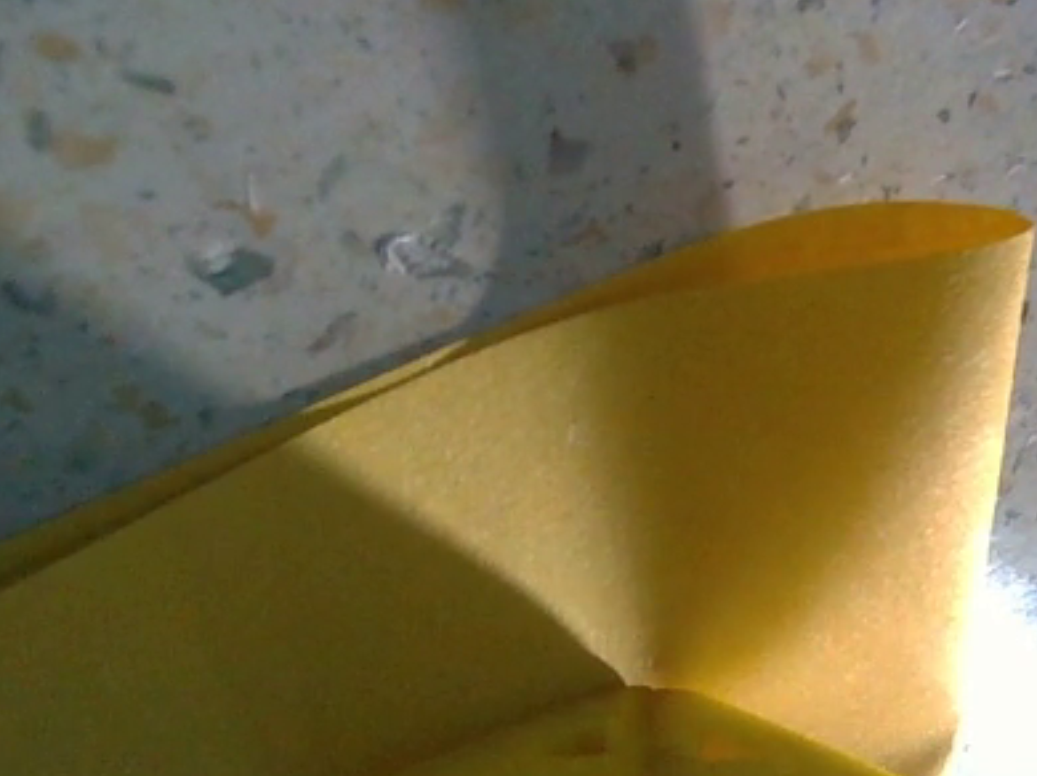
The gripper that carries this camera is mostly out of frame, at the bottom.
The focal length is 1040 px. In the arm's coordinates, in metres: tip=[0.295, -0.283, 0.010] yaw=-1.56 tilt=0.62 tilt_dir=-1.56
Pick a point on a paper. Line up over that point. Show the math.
Paper: pixel (713, 474)
Where the gripper would land: (640, 741)
Error right in the image ≈ 0.005 m
Error up in the image ≈ 0.028 m
Image right, in the arm's axes = (cos(yaw), sin(yaw)) = (cos(-1.56), sin(-1.56)) = (0.011, -1.000)
Image up, in the arm's axes = (-sin(yaw), cos(yaw)) = (1.000, 0.011)
Move = error right · image right + error up · image up = 0.005 · (0.011, -1.000) + 0.028 · (1.000, 0.011) = (0.028, -0.005) m
Target = tip + move = (0.295, -0.283) + (0.028, -0.005) = (0.323, -0.288) m
Distance to move = √(0.028² + (-0.005)²) = 0.028 m
Lined up before the move (within 0.02 m)? 0.028 ≥ 0.02, so no
